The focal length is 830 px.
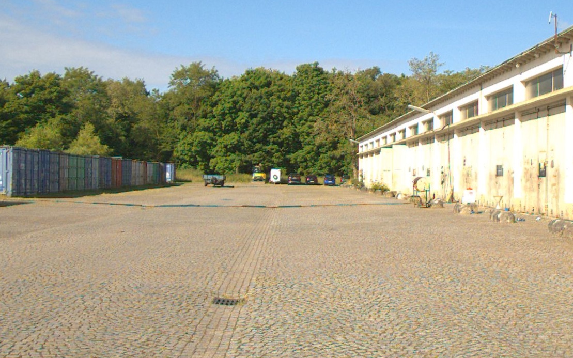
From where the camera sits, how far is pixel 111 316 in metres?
9.07

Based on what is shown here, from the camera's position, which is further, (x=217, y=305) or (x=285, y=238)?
(x=285, y=238)

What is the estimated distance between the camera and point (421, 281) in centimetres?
1202

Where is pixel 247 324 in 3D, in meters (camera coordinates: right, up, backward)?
(-0.41, -1.48, -9.00)

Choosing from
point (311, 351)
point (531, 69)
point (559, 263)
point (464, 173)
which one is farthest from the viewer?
point (464, 173)

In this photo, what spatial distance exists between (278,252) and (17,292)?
7099 millimetres

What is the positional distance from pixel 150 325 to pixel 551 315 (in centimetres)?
426

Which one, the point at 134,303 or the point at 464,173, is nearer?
the point at 134,303

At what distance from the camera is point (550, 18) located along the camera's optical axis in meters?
25.2

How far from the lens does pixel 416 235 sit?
65.8 feet

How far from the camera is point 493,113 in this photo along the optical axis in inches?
1375

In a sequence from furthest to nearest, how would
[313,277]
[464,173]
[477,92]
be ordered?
[464,173] → [477,92] → [313,277]

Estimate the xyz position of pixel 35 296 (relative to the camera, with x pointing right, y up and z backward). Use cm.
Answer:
(-308, -138, -1054)

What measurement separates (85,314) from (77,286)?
7.75ft

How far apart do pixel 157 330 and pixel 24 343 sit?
4.42ft

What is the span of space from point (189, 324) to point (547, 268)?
21.4 feet

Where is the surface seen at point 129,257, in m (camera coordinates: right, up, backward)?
(-2.83, -1.36, -15.41)

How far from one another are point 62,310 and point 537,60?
23256mm

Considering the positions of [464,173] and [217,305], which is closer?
[217,305]

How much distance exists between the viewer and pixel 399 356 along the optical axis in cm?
705

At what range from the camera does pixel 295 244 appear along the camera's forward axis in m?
18.6

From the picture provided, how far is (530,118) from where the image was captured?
1190 inches

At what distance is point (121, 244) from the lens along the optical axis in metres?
18.2
